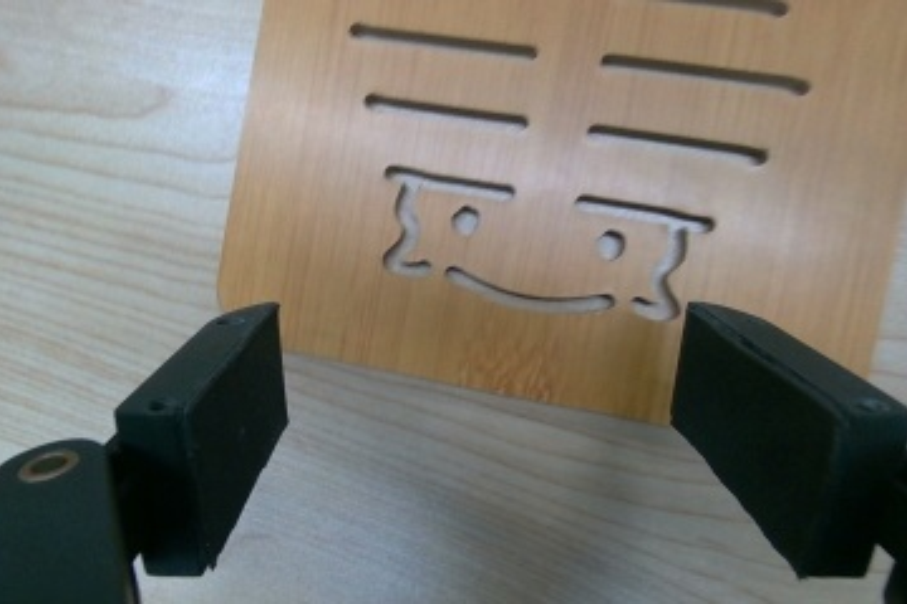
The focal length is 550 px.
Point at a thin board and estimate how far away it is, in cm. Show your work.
Position in the image: (537, 169)
Endpoints: (230, 211), (900, 211)
Size in the image = 900 - 230 = 670 px
Real size ≈ 14.4 cm
Distance = focal length × real size / size in the image = 550 × 14.4 / 670 = 11.8 cm
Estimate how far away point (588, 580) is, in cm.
12.1
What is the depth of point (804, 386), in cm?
6.6
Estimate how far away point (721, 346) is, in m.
0.080
